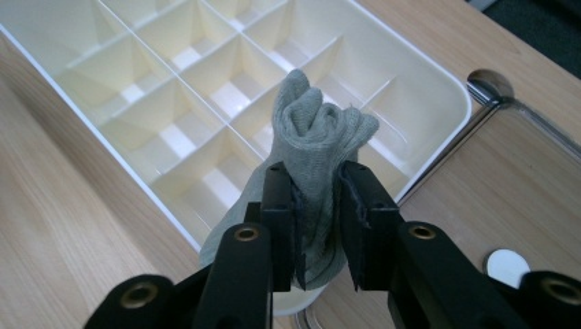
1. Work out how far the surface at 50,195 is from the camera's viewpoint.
23.1 cm.
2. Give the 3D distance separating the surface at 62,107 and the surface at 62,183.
7.1 cm.
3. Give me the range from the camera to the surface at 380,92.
24.0 cm.
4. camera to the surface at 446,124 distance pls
22.2 cm.
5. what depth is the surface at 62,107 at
25.8 cm.
